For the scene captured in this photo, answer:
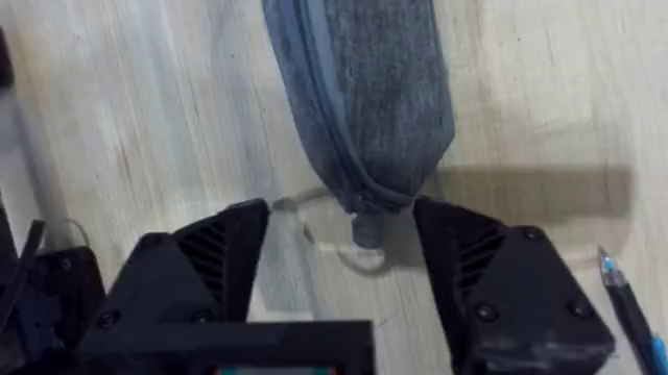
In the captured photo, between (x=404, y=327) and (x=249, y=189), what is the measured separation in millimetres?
132

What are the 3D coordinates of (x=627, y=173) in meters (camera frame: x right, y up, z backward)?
(0.155, 0.005, -0.205)

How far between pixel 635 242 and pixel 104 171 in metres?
0.334

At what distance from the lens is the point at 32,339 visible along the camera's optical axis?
0.272 meters

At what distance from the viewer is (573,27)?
0.202 metres

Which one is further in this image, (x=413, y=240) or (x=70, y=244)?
(x=70, y=244)

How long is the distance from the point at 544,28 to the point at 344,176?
0.136 metres

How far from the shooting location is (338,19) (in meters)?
0.138

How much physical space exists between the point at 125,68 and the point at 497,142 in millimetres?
242

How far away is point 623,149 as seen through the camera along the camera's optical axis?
0.204 m

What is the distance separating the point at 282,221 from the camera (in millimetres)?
247

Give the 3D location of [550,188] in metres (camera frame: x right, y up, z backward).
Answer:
(0.118, -0.003, -0.213)

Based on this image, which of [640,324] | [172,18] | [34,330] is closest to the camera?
[640,324]

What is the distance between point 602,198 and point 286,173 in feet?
0.595

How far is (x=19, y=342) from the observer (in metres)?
0.274

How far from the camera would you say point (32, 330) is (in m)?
0.271

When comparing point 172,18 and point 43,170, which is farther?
point 43,170

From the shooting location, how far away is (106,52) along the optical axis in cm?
25.8

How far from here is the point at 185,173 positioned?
10.09 inches

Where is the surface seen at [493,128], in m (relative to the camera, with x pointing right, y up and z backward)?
(0.087, 0.030, -0.215)

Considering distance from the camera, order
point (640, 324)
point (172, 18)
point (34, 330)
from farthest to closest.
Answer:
point (34, 330) → point (172, 18) → point (640, 324)

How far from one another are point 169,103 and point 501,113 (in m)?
0.207

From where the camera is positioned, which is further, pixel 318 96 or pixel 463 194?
pixel 463 194
